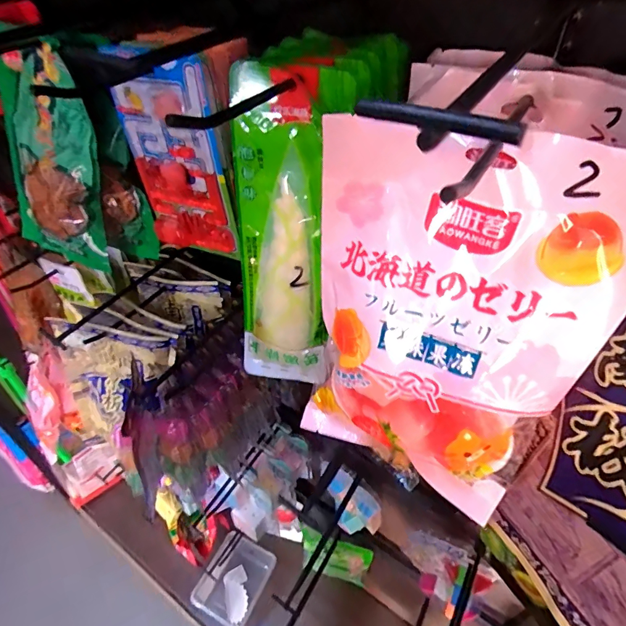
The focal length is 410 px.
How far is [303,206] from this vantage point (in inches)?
12.04

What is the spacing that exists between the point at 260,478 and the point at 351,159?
2.232 feet

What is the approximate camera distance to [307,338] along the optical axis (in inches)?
14.54

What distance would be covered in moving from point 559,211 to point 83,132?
42.0cm

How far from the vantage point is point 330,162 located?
0.213m

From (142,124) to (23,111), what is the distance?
19.7cm

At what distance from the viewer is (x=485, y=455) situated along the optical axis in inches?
10.33

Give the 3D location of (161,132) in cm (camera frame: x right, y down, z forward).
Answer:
(-12.8, -15.3, 34.4)

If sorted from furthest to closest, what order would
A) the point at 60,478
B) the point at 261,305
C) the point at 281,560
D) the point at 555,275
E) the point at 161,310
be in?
1. the point at 60,478
2. the point at 281,560
3. the point at 161,310
4. the point at 261,305
5. the point at 555,275

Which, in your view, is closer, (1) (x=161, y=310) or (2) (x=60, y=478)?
(1) (x=161, y=310)

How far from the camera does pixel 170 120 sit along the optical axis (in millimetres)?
199

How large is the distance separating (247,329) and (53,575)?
4.622ft

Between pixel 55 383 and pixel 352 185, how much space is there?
0.882 metres

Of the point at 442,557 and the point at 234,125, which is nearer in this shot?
the point at 234,125

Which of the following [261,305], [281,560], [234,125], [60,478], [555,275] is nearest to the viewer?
[555,275]

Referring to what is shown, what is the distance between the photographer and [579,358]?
0.214 meters

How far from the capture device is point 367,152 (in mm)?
206

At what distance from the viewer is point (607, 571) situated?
8.43 inches

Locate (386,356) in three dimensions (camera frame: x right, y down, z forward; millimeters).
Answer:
(44, 26, 242)

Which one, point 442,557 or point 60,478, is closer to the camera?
point 442,557

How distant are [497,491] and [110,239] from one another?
47.7cm

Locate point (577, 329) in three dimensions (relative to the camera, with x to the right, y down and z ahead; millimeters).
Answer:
(134, 8, 206)

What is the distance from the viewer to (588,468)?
22.1cm
